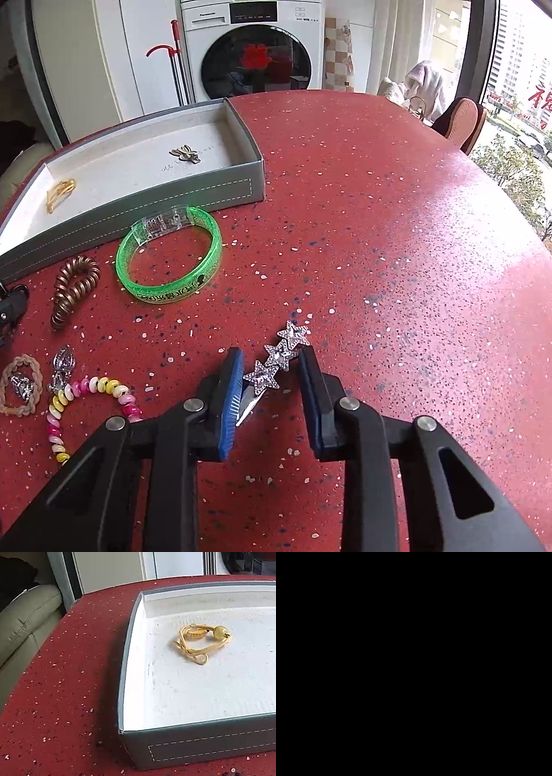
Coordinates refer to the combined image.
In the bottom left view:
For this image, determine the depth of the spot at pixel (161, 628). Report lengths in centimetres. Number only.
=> 27.2
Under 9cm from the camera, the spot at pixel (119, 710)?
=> No
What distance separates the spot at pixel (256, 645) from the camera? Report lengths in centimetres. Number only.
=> 21.0
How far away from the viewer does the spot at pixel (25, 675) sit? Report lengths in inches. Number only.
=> 11.0
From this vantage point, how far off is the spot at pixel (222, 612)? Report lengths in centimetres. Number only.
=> 27.7
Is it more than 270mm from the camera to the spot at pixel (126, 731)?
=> No
